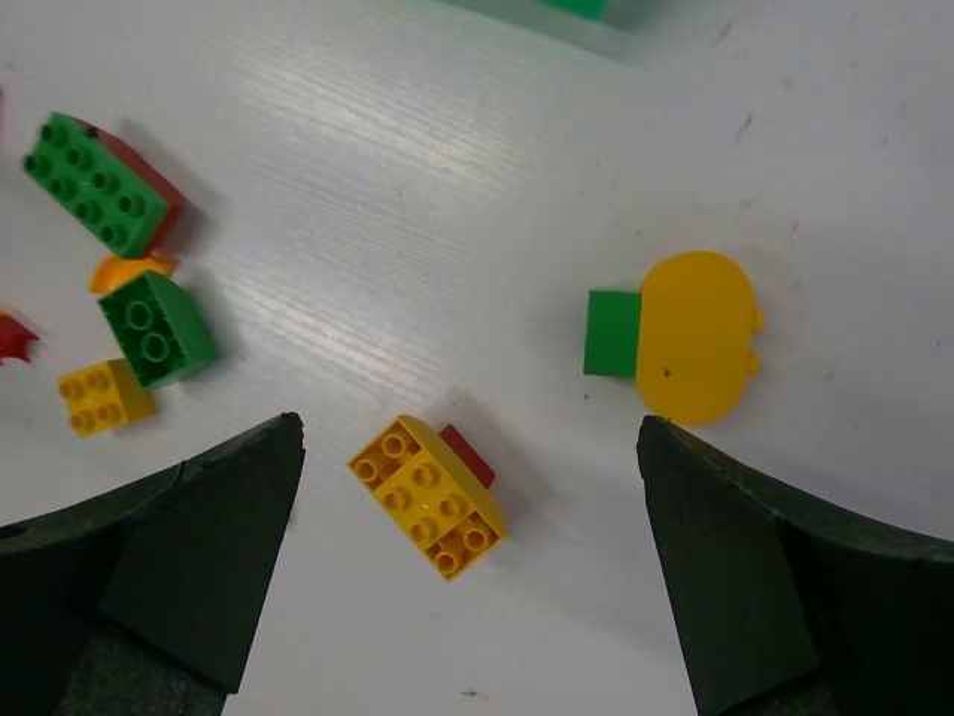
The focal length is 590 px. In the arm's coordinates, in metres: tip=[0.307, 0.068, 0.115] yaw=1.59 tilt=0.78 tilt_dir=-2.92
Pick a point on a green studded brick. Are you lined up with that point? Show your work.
Green studded brick: at (614, 309)
Going straight down, the gripper lands at: (529, 369)
Offset right in the image ~ 0.036 m
Offset up in the image ~ 0.027 m
Image right, in the arm's axes = (cos(yaw), sin(yaw)) = (cos(1.59), sin(1.59)) = (-0.019, 1.000)
Image up, in the arm's axes = (-sin(yaw), cos(yaw)) = (-1.000, -0.019)
Move = offset right * image right + offset up * image up = 0.036 * (-0.019, 1.000) + 0.027 * (-1.000, -0.019) = (-0.028, 0.035) m
Target = tip + move = (0.307, 0.068) + (-0.028, 0.035) = (0.279, 0.103) m
Distance to move = sqrt((-0.028)**2 + 0.035**2) = 0.045 m
Lined up (within 0.02 m)? 0.045 >= 0.02, so no
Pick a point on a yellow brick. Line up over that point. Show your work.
Yellow brick: at (105, 396)
Going straight down, the gripper lands at: (529, 369)
Offset right in the image ~ -0.202 m
Offset up in the image ~ -0.015 m
Image right, in the arm's axes = (cos(yaw), sin(yaw)) = (cos(1.59), sin(1.59)) = (-0.019, 1.000)
Image up, in the arm's axes = (-sin(yaw), cos(yaw)) = (-1.000, -0.019)
Move = offset right * image right + offset up * image up = -0.202 * (-0.019, 1.000) + (-0.015) * (-1.000, -0.019) = (0.019, -0.202) m
Target = tip + move = (0.307, 0.068) + (0.019, -0.202) = (0.326, -0.134) m
Distance to move = sqrt(0.019**2 + (-0.202)**2) = 0.203 m
Lined up already (within 0.02 m)? 0.203 >= 0.02, so no
